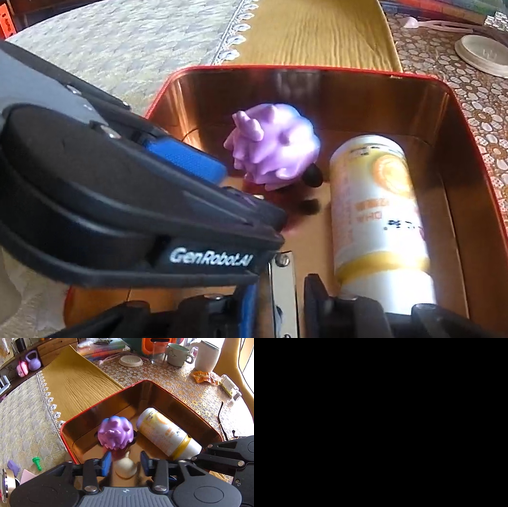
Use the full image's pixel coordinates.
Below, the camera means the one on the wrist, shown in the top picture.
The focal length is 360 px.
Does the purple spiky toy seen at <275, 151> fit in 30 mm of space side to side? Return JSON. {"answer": false}
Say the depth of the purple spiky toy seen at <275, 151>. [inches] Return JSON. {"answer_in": 7.4}
